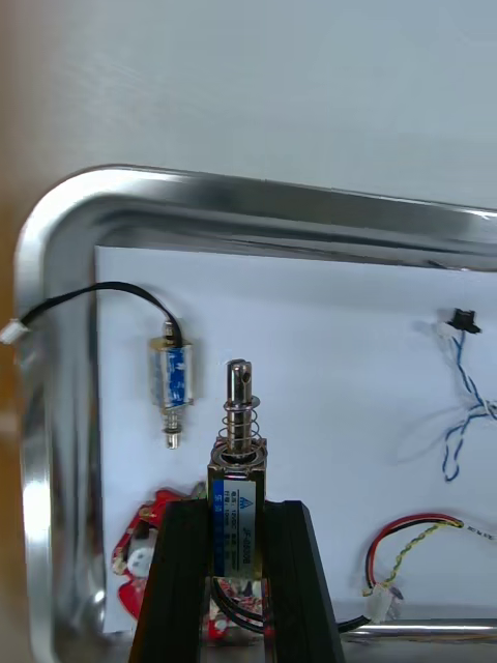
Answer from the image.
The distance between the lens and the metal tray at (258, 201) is fourteen centimetres.
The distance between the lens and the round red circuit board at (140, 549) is nineteen centimetres.
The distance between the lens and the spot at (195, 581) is eight centimetres.
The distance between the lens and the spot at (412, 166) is seventeen centimetres.
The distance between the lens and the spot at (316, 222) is fifteen centimetres.
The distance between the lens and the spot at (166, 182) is fourteen centimetres.
